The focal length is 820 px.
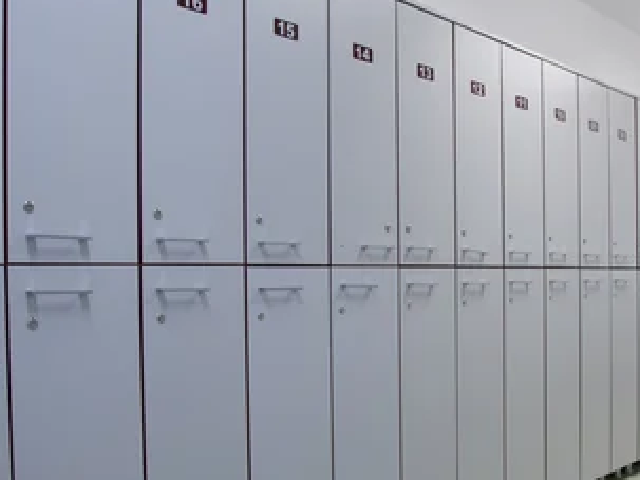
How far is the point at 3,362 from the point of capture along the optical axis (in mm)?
2203

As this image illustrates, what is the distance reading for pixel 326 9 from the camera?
311 cm

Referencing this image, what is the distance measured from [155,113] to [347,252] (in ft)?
3.06

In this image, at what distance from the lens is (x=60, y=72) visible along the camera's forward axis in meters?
2.36

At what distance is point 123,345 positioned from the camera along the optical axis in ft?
8.06

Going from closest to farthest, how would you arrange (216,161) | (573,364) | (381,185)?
(216,161)
(381,185)
(573,364)

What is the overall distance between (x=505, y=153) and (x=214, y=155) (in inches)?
71.5

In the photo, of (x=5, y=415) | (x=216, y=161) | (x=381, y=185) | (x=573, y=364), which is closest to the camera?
(x=5, y=415)

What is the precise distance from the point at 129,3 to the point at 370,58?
3.51ft

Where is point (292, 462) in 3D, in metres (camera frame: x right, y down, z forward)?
(-0.10, 0.79, 2.89)

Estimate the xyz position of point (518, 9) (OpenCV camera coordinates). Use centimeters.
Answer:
(129, -149, 529)

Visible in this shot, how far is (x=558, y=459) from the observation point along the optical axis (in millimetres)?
4305

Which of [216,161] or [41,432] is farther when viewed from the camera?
[216,161]

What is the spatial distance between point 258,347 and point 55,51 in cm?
111

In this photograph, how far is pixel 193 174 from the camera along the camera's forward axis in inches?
105

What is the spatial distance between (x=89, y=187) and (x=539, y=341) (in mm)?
2632

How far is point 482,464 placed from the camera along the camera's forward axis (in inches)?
148

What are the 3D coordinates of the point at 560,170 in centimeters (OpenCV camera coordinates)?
(133, -39, 442)

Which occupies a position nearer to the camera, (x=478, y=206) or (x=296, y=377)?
(x=296, y=377)

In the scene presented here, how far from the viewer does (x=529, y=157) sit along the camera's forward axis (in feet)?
13.7

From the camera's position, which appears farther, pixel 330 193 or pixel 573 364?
pixel 573 364

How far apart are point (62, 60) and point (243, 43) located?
2.16ft

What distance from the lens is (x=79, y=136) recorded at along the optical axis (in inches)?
94.3
